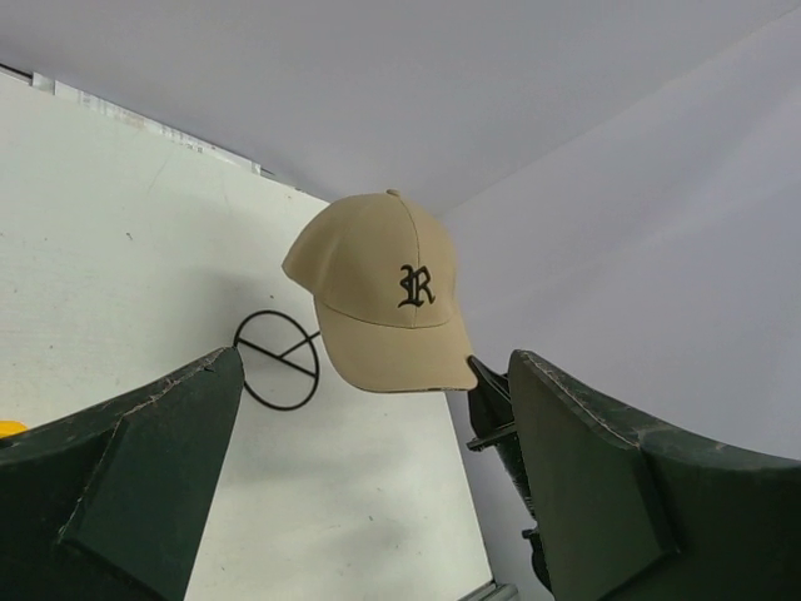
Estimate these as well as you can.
If only the small dark embroidered logo can move, must it move right to line up with the gripper? Yes or no?
=> No
In the camera's frame, what displacement brings the small dark embroidered logo at [416, 282] to where the tan cap at [373, 257] is? Give left/right, up/down and forward/back. Report lengths in centimetres. Positive means right and up and forward.
=> [-4.2, +2.4, -0.6]
